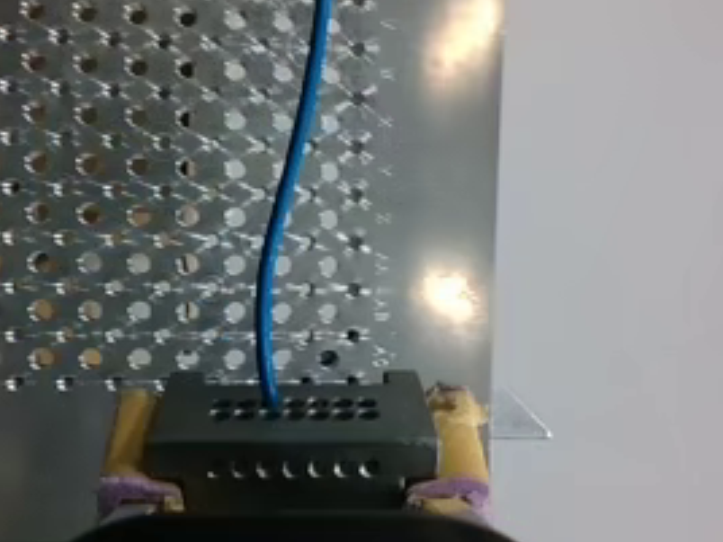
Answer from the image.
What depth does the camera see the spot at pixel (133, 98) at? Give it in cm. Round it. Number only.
33
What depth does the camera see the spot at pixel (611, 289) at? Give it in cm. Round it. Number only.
39
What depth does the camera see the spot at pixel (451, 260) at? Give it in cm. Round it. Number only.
35
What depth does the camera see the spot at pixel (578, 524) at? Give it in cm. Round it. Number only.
40
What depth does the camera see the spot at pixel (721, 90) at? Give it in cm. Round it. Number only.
39
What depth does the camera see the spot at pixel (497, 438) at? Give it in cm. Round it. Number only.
38
